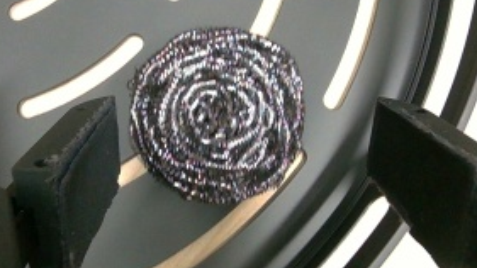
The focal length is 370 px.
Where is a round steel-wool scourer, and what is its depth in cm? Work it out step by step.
Position in the image: (218, 114)
Endpoints: (216, 27), (216, 202)
Size in pixels = 202 - 27 = 175 px
Physical size ~ 5.5 cm
Depth = focal length * physical size / size in pixels = 370 * 5.5 / 175 = 11.6 cm
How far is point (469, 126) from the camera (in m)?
0.157
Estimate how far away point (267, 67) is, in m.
0.116
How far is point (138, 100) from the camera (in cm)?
11.7
